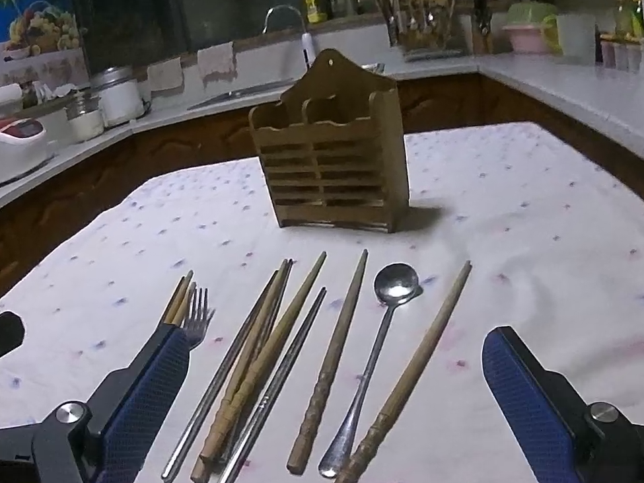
1. Am I right that the wooden holder is wider than 9 cm? True or false?
true
2. What's the depth to the flowered tablecloth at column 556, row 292? [centimeters] Digits only.
26.2
